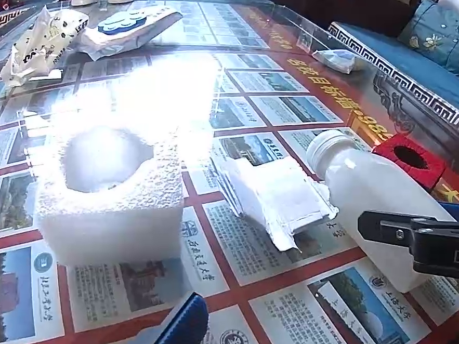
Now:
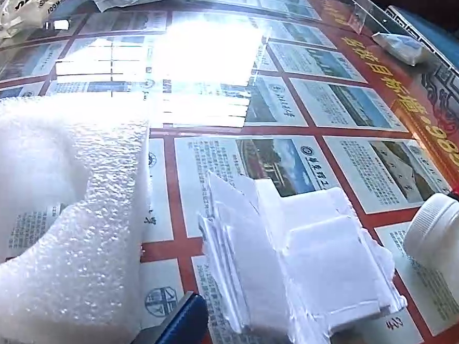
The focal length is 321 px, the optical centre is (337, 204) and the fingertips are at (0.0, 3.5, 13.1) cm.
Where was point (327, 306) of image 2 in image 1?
[289, 218]
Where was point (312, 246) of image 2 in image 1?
[276, 187]
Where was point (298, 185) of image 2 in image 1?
[264, 160]
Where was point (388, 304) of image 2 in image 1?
[327, 213]
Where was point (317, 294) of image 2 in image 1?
[282, 212]
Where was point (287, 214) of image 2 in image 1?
[258, 174]
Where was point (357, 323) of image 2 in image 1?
[309, 228]
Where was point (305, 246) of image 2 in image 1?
[272, 188]
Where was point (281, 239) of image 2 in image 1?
[256, 186]
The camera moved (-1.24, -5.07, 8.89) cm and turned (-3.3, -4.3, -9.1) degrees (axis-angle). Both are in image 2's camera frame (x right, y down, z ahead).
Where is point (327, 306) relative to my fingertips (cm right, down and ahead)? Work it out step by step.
Match in image 1: (289, 218)
Lens distortion: small
With the camera's turn undone = (289, 218) rotated by (3.3, 4.3, 9.1) degrees = (313, 194)
Shift in y = 194 − 306 = -112 px
Pixels from centre = 194 − 204 = -10 px
Depth = (focal length × move down − pixels from centre × move ahead) ÷ shift = (321 × (-5.07) − (-10) × 8.89) ÷ (-112) = (-1627.47 − (-88.9)) ÷ (-112) = -1538.57 ÷ (-112) = 13.7 cm
Right of the camera = (x − centre x) × depth ÷ focal length = (327 − 337) × 13.7 ÷ 321 = -0.4 cm
Down from the camera = (y − centre y) × depth ÷ focal length = (306 − 204) × 13.7 ÷ 321 = 4.4 cm
Offset = (right, down, depth) − fingertips = (-0.4, 4.4, 13.7) − (0.0, 3.5, 13.1) = (-0.4, 0.9, 0.6) cm
Would the fingertips close on that exact spot? maybe
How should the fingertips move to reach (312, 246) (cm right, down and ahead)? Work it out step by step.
Match in image 1: (276, 187)
Lens distortion: small
With the camera's turn undone = (276, 187) rotated by (3.3, 4.3, 9.1) degrees = (305, 161)
Shift in y = 161 − 246 = -85 px
Pixels from centre = 161 − 204 = -43 px
Depth = (focal length × move down − pixels from centre × move ahead) ÷ shift = (321 × (-5.07) − (-43) × 8.89) ÷ (-85) = (-1627.47 − (-382.27)) ÷ (-85) = -1245.2 ÷ (-85) = 14.6 cm
Right of the camera = (x − centre x) × depth ÷ focal length = (312 − 337) × 14.6 ÷ 321 = -1.1 cm
Down from the camera = (y − centre y) × depth ÷ focal length = (246 − 204) × 14.6 ÷ 321 = 1.9 cm
Offset = (right, down, depth) − fingertips = (-1.1, 1.9, 14.6) − (0.0, 3.5, 13.1) = (-1.1, -1.6, 1.5) cm
Would the fingertips close on that exact spot? no
